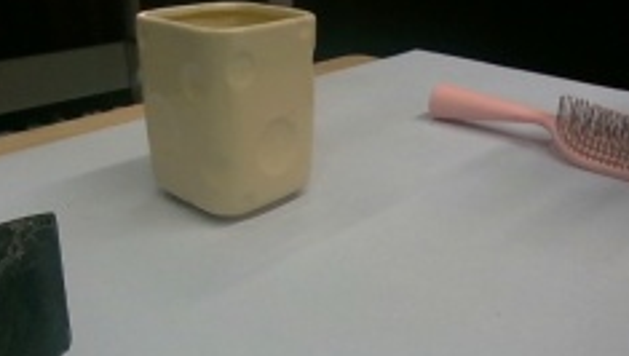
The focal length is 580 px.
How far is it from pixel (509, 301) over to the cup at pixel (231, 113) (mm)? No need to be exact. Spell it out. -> One hundred sixty-eight millimetres.
